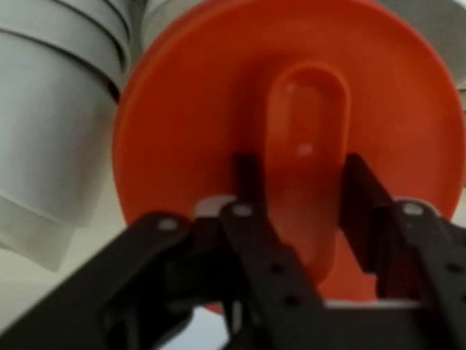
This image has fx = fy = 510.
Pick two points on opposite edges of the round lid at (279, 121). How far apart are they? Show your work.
Physical size ≈ 12.1 cm
Opposite edges: (137, 66), (460, 191)
Size in the image = √((460 − 137)² + (191 − 66)²) = 346 px
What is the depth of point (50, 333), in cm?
8.7
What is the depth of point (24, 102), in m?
0.204
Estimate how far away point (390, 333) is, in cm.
8.9
